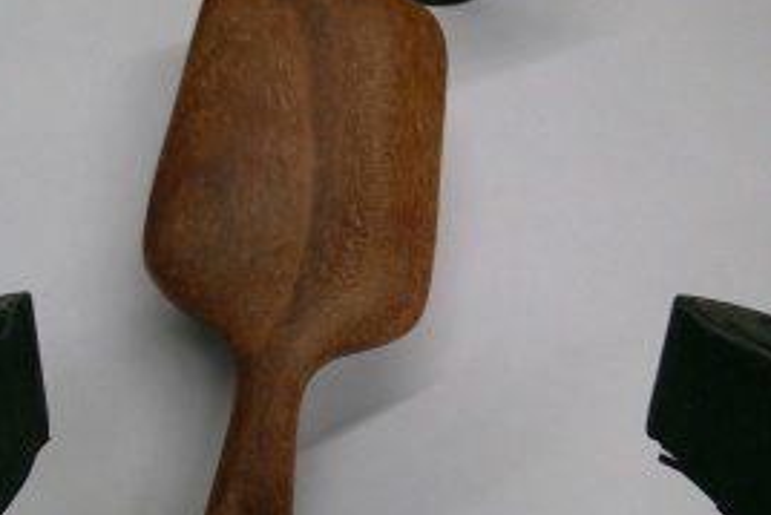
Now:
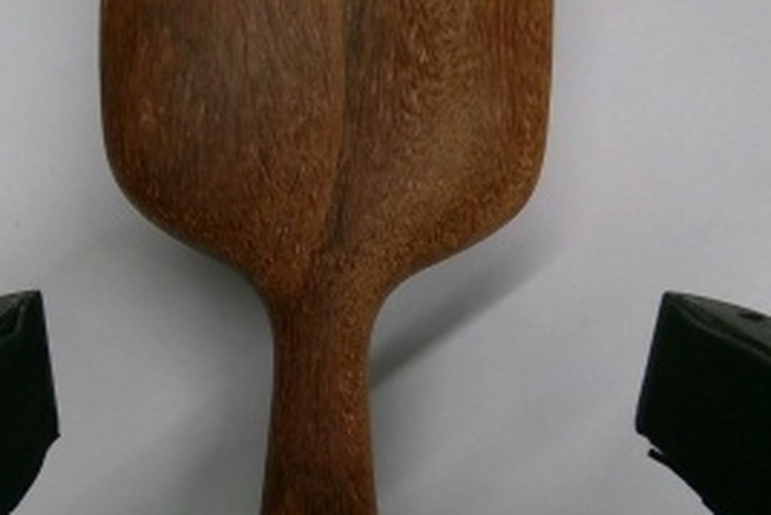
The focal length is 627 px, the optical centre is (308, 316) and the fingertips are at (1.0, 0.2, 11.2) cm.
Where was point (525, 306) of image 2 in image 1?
[412, 413]
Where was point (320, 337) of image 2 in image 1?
[270, 382]
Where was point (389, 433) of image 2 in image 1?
[306, 491]
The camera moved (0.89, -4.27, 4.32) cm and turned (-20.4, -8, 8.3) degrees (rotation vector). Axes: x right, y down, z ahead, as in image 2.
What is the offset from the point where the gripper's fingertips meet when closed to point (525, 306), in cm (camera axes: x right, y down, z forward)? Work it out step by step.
Same point in image 1: (412, 413)
Lens distortion: small
Corrected for the turn = (412, 413) rotated by (20.4, 8, -8.3) degrees = (504, 163)
Parallax in y = 163 - 306 = -143 px
Pixels from centre = 163 - 316 = -153 px
Depth = (focal length * move down - pixels from centre * move ahead) / parallax = (627 * (-4.27) - (-153) * 4.32) / (-143) = (-2677.29 - (-660.96)) / (-143) = -2016.33 / (-143) = 14.1 cm
Right of the camera = (x - centre x) * depth / focal length = (525 - 308) * 14.1 / 627 = 4.9 cm
Down from the camera = (y - centre y) * depth / focal length = (306 - 316) * 14.1 / 627 = -0.2 cm
From the fingertips = (right, down, depth) - fingertips = (4.9, -0.2, 14.1) - (1.0, 0.2, 11.2) = (3.9, -0.4, 2.9) cm
Between the fingers? no
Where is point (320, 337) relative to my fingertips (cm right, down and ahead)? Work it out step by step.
Same point in image 1: (270, 382)
Lens distortion: small
Corrected for the turn = (270, 382) rotated by (20.4, 8, -8.3) degrees = (352, 154)
Parallax in y = 154 - 337 = -183 px
Pixels from centre = 154 - 316 = -162 px
Depth = (focal length * move down - pixels from centre * move ahead) / parallax = (627 * (-4.27) - (-162) * 4.32) / (-183) = (-2677.29 - (-699.84)) / (-183) = -1977.45 / (-183) = 10.8 cm
Right of the camera = (x - centre x) * depth / focal length = (320 - 308) * 10.8 / 627 = 0.2 cm
Down from the camera = (y - centre y) * depth / focal length = (337 - 316) * 10.8 / 627 = 0.4 cm
From the fingertips = (right, down, depth) - fingertips = (0.2, 0.4, 10.8) - (1.0, 0.2, 11.2) = (-0.8, 0.2, -0.4) cm
Between the fingers? yes
